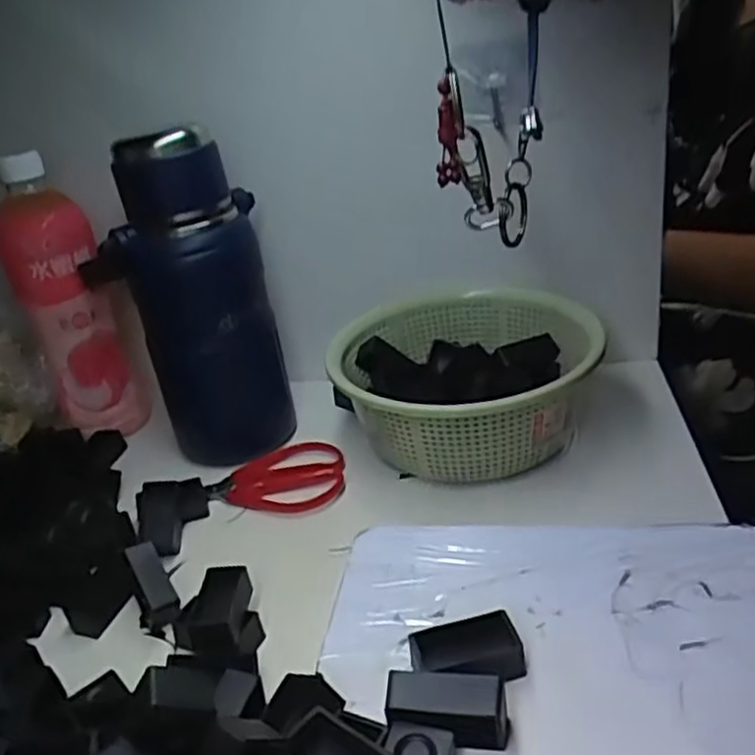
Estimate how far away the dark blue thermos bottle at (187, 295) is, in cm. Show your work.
Endpoints: (146, 134), (211, 466)
True size ~ 22.4 cm
Apparent size = sqrt((211 - 146)**2 + (466 - 134)**2) = 338 px
Focal length ~ 730 px
Depth = focal length * true size / apparent size = 730 * 22.4 / 338 = 48.4 cm
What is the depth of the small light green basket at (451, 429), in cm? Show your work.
Endpoints: (326, 352), (605, 351)
True size ~ 18.9 cm
Apparent size = sqrt((605 - 326)**2 + (352 - 351)**2) = 279 px
Depth = focal length * true size / apparent size = 730 * 18.9 / 279 = 49.5 cm
